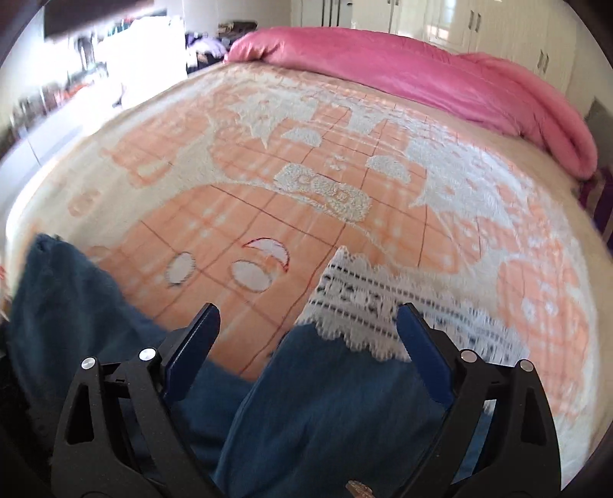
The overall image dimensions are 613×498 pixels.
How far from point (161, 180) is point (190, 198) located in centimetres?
6.6

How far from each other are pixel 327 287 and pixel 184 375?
115 millimetres

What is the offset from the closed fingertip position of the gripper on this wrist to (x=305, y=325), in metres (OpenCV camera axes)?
(-0.002, 0.016, 0.017)

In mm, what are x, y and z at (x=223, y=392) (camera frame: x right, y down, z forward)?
(-51, 91, 118)

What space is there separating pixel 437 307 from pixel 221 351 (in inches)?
6.71

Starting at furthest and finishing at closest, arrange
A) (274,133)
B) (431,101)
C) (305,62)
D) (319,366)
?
1. (305,62)
2. (431,101)
3. (274,133)
4. (319,366)

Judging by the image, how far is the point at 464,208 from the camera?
0.793 feet

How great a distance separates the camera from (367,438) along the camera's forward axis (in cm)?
9.8

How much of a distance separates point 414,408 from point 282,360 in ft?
0.297

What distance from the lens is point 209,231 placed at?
206 mm

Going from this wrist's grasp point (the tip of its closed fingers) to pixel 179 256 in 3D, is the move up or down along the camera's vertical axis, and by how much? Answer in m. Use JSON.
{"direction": "up", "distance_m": 0.026}

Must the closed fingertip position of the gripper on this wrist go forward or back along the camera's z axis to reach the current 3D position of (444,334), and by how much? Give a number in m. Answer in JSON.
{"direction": "back", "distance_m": 0.049}

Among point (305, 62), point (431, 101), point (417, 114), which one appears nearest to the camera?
point (417, 114)

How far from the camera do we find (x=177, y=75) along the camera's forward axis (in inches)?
42.48

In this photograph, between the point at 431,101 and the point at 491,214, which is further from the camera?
the point at 431,101

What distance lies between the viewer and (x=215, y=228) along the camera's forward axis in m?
0.208

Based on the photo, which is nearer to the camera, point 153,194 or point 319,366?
point 319,366

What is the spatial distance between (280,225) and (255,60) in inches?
32.93

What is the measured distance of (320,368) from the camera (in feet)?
0.426

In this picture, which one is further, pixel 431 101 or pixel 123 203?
pixel 431 101

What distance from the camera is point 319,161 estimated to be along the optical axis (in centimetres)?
27.6

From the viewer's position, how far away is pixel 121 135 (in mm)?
332

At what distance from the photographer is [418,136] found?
0.346 metres

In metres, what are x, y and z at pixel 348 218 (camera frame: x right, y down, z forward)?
(0.040, -0.025, 0.221)

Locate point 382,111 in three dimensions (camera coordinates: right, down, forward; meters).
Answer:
(0.152, -0.269, 0.404)

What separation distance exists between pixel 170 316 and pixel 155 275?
0.144 feet

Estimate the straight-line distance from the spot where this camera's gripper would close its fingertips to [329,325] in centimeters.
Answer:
2.8
